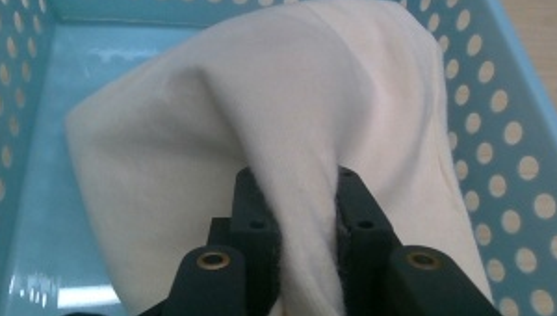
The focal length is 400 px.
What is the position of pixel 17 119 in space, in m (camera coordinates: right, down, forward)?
(-0.116, -0.017, 0.172)

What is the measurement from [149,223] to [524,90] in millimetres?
145

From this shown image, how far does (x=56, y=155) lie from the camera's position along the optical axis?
18.6cm

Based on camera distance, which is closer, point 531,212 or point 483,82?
point 531,212

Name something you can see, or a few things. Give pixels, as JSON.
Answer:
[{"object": "cream cloth", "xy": [279, 125]}]

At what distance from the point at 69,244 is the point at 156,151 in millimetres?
68

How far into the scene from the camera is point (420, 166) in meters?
0.173

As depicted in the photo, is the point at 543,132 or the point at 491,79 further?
the point at 491,79

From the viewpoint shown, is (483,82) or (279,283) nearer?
(279,283)

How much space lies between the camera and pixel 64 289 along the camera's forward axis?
159mm

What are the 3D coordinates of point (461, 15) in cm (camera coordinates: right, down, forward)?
(8.3, -6.5, 19.0)

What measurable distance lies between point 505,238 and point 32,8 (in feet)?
0.772

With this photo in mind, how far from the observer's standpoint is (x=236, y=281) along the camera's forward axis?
0.065 meters

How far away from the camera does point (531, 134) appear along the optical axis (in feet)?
0.501

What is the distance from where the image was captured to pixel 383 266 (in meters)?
0.078

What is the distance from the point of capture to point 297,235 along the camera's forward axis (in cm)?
8.2

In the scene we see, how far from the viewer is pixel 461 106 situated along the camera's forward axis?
0.616ft
